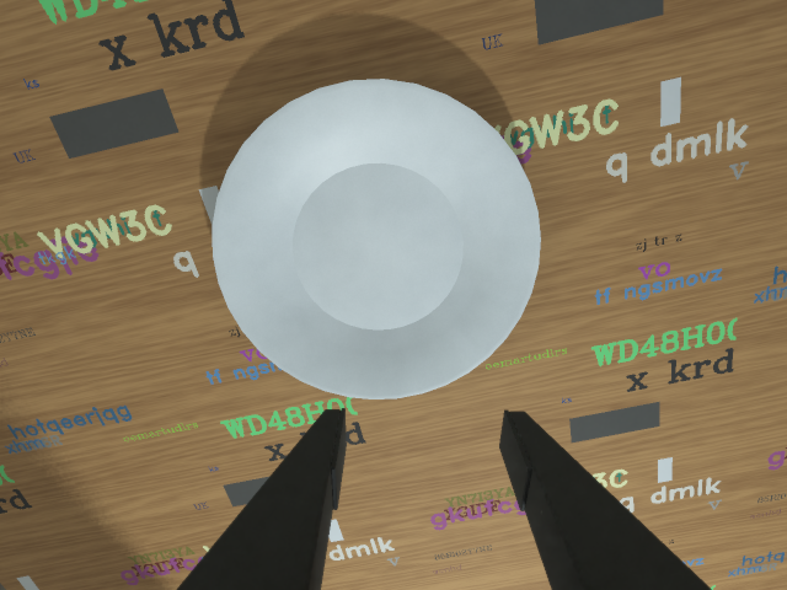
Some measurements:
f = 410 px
**How far is the plate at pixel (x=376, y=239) from where the picture was taken, in mm? Just the number.**
231

**Say how far the tool tip is from the spot at pixel (x=319, y=288). I need it in mm. Just the number.**
142

**Need depth of the spot at pixel (x=437, y=69) from the camera. I need it in mm. Just the number.**
206

